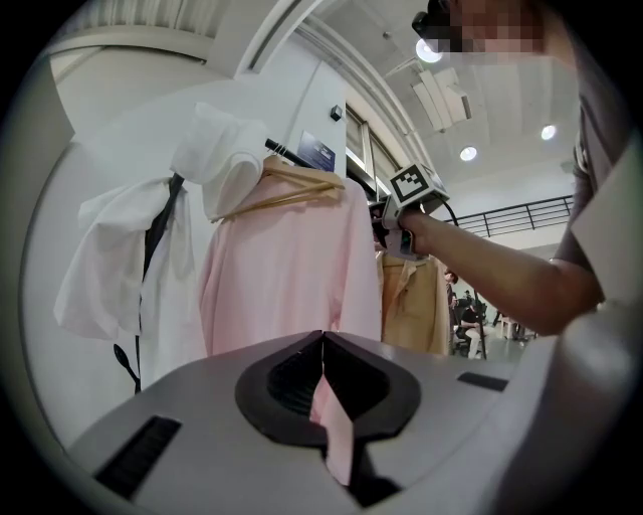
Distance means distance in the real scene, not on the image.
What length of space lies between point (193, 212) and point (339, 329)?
2.272ft

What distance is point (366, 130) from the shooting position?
2482 millimetres

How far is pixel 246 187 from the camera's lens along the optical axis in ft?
0.85

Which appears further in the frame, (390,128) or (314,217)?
(390,128)

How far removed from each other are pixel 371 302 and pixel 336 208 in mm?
155

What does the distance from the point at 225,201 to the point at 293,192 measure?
14.2 cm

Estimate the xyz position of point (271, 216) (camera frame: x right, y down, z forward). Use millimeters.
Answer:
(-108, -88, 311)

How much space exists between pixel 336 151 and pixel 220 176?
3.797 ft

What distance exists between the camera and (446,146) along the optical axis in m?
2.93

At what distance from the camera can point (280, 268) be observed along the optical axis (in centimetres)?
26.6

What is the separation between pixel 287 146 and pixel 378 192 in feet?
5.30

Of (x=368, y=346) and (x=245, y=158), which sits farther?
(x=245, y=158)

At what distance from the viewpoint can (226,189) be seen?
0.789 ft

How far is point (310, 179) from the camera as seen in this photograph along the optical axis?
9.73 inches

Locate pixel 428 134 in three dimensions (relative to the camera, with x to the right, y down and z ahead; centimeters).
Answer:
(281.5, -326.1, 284.3)

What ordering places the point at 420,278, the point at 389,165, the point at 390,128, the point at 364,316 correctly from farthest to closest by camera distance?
1. the point at 389,165
2. the point at 390,128
3. the point at 420,278
4. the point at 364,316

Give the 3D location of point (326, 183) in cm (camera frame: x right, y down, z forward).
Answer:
(0.7, -11.7, 22.6)

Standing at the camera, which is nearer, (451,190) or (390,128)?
(390,128)

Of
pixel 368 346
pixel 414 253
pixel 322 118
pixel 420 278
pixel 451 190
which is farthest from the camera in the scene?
pixel 451 190

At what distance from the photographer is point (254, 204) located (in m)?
0.31

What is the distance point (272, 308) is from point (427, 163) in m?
5.14

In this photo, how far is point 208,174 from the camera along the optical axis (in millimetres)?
234

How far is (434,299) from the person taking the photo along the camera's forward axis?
1.888ft
